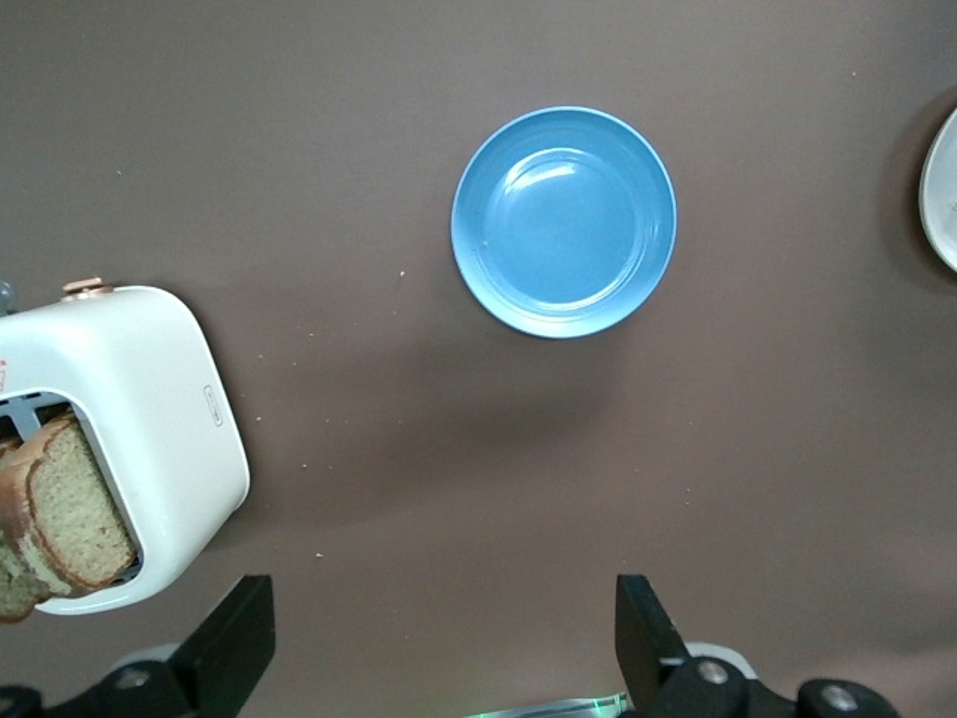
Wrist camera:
Operator: If the gripper slid straight sideways into the toaster, which side of the toaster, as the camera sees it, would take the hit, left or right?
Robot: right
Operator: When listing objects in order starting from the image's right edge, does the toaster come before or after the gripper?
Robot: after
